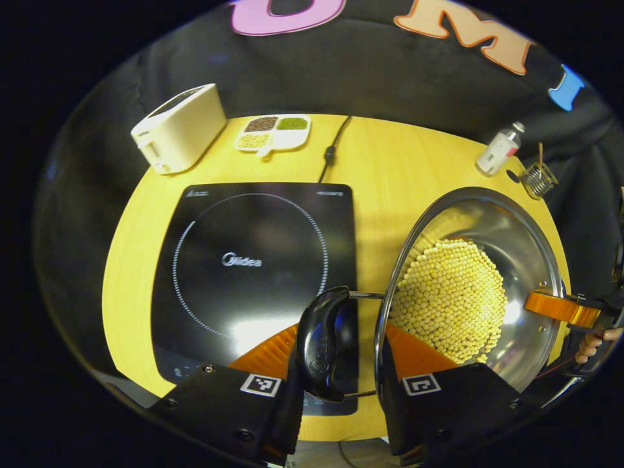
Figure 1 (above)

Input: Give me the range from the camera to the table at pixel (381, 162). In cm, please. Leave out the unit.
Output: 38.6
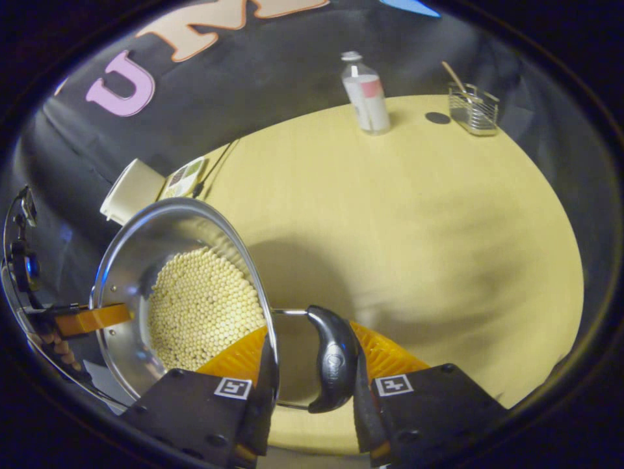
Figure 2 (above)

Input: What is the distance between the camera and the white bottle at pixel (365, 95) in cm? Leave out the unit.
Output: 26.5
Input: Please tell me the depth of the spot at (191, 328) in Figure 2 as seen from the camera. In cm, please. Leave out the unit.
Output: 17.5
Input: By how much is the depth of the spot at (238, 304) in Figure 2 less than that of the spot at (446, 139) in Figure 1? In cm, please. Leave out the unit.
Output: 26.4
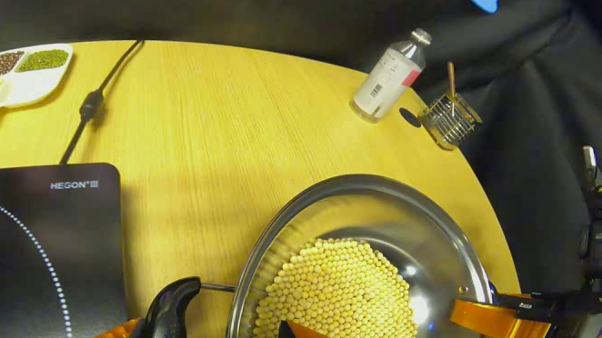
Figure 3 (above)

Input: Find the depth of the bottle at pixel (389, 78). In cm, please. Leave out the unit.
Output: 41.0
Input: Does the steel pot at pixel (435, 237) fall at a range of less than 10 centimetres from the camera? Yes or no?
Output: no
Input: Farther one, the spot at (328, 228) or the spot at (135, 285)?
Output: spot at (328, 228)
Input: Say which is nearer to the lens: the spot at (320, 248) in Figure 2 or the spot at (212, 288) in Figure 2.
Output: spot at (212, 288) in Figure 2
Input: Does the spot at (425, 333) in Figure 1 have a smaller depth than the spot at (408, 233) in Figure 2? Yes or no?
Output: yes
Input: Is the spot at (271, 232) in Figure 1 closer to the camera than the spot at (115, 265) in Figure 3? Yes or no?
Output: no
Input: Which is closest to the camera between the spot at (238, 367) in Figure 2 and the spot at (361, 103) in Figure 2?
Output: spot at (238, 367) in Figure 2
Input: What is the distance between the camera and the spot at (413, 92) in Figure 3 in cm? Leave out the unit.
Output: 71.0
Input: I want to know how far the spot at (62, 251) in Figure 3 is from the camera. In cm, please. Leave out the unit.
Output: 12.1
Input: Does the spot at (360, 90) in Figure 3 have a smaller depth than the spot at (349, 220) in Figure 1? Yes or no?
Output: no
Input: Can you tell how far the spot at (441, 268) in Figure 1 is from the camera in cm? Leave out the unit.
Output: 17.7
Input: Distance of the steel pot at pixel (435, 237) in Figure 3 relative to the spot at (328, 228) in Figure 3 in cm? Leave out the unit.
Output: 11.0
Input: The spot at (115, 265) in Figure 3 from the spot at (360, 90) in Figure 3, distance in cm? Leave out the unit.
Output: 43.5
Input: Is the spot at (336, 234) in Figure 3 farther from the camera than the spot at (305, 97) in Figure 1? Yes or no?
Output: no
